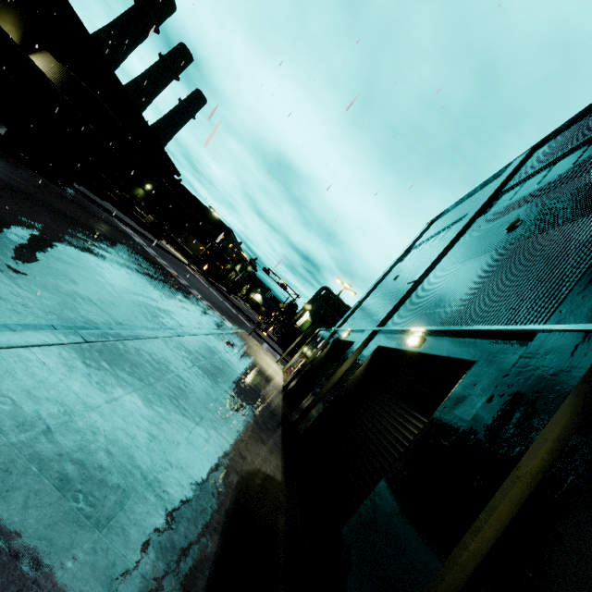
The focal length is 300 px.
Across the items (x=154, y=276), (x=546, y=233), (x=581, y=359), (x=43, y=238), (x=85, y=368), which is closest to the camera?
(x=581, y=359)

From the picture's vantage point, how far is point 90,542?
8.88 feet

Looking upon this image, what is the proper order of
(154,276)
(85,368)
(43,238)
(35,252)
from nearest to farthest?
(85,368)
(35,252)
(43,238)
(154,276)

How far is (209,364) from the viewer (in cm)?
1035

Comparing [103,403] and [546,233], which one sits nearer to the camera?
[103,403]

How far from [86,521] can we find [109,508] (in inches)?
11.9

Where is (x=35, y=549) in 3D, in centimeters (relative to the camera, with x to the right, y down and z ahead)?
(-207, 202, 236)

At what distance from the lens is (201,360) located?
10047 millimetres

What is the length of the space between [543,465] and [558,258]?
4.00m

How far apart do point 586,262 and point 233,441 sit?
734cm

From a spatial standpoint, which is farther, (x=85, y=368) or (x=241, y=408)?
(x=241, y=408)

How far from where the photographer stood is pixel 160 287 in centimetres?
1664

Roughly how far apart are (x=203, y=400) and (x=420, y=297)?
745 centimetres

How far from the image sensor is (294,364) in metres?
25.0

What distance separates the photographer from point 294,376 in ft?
60.3

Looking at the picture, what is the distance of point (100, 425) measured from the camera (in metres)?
4.01

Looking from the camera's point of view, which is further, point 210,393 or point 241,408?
point 241,408

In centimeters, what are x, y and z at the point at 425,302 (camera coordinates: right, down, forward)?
(403, 19, 924)

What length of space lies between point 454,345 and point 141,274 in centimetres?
1500

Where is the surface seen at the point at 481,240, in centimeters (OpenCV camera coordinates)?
(582, -176, 929)

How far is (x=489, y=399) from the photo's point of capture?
12.2 feet

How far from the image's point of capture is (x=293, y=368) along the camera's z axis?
74.2ft

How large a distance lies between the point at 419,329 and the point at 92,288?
917 centimetres
